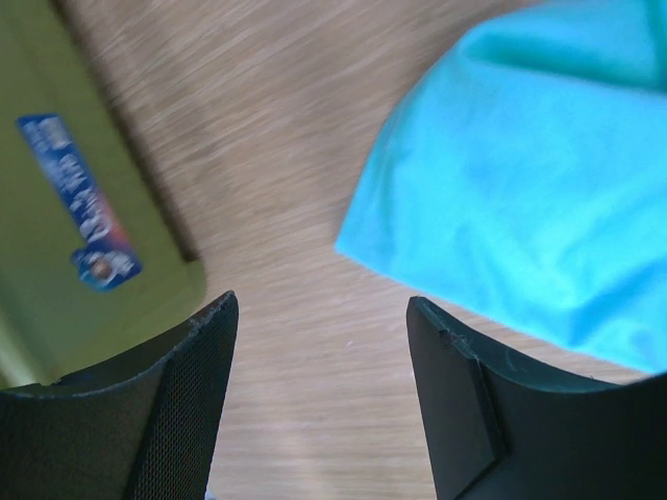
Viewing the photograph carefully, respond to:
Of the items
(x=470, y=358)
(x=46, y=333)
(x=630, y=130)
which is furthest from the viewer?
(x=46, y=333)

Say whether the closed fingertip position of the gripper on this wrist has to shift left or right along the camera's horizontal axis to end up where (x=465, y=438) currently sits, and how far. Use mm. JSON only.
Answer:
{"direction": "right", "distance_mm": 32}

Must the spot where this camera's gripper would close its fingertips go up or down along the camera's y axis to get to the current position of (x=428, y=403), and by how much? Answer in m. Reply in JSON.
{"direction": "down", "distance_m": 0.026}

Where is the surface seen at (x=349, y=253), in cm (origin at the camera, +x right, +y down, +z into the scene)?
(1.1, 0.1, 30.5)

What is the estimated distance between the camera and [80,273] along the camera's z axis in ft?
0.848

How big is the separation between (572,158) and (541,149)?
0.016 m

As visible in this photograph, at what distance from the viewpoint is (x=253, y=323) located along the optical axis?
375 mm

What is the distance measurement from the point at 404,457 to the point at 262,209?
0.845ft

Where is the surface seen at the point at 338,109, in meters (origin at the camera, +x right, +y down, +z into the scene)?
(0.002, -0.095, 0.272)

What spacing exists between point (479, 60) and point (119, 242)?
0.259m

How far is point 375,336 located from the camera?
1.092ft

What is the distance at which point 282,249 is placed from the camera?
332 millimetres

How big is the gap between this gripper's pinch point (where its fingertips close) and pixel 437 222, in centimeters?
14.6

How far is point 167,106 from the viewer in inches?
12.56

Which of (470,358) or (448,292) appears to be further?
(448,292)

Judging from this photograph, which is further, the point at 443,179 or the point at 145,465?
the point at 443,179

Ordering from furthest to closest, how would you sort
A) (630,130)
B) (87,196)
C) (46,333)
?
1. (87,196)
2. (46,333)
3. (630,130)

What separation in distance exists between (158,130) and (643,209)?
0.339 metres

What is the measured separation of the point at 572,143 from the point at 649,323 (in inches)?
5.08

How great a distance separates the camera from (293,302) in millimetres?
349

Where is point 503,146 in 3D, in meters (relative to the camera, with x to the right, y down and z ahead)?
(0.094, -0.058, 0.225)

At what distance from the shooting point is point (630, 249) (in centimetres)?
24.0

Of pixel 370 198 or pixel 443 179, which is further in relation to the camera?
pixel 370 198

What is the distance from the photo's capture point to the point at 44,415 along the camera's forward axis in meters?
0.047

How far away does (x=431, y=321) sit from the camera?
0.116 m

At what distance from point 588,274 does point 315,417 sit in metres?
0.270

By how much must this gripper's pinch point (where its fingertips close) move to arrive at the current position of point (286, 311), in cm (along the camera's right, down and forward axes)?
(-3.9, 3.4, 20.8)
